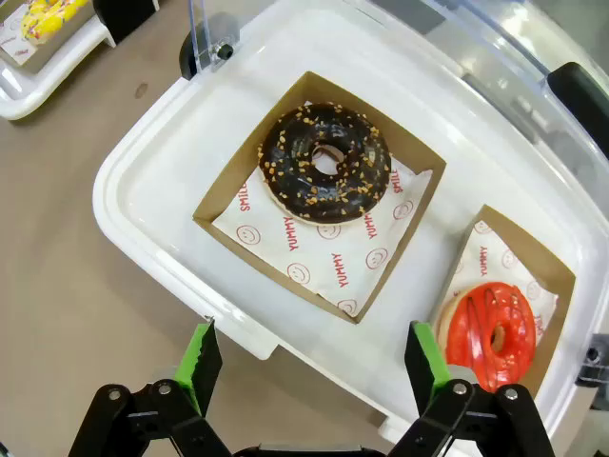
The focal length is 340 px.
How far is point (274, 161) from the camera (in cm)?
22.4
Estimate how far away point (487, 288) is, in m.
0.23
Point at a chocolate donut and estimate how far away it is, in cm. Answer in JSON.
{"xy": [318, 197], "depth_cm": 21.9}
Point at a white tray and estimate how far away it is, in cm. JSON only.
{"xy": [153, 180], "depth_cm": 23.5}
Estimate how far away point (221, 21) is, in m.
0.20
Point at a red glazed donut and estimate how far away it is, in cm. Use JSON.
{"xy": [487, 326], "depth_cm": 21.9}
